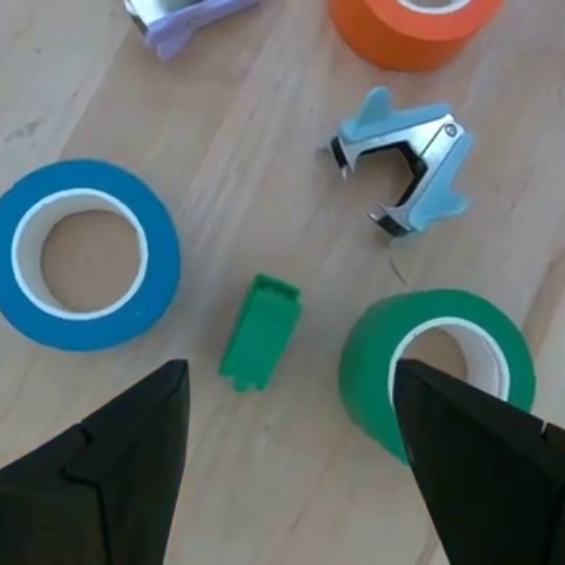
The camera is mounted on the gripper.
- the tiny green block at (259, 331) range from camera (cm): 16.9
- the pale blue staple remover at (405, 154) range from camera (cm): 18.6
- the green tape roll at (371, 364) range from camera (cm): 17.0
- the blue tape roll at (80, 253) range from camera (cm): 18.5
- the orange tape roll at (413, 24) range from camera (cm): 17.7
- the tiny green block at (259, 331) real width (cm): 1.8
